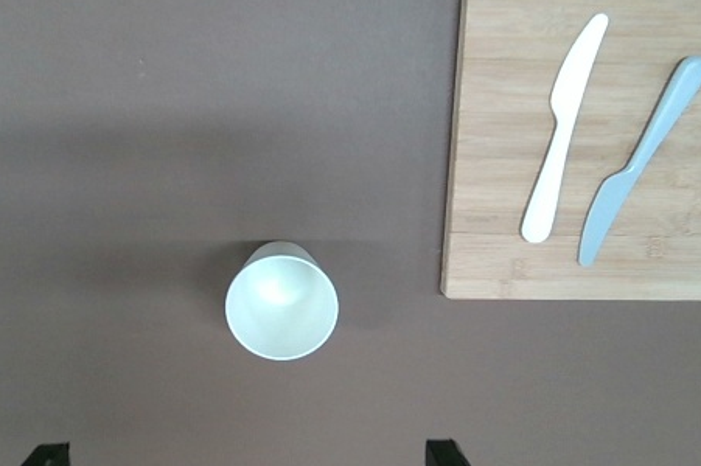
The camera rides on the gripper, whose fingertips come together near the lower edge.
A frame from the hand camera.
<question>In the approach direction, what's the distance between the fingertips and the cup at column 282, row 306?
[1] 0.312 metres
[2] 0.684 metres
[3] 0.462 metres</question>
<answer>1</answer>
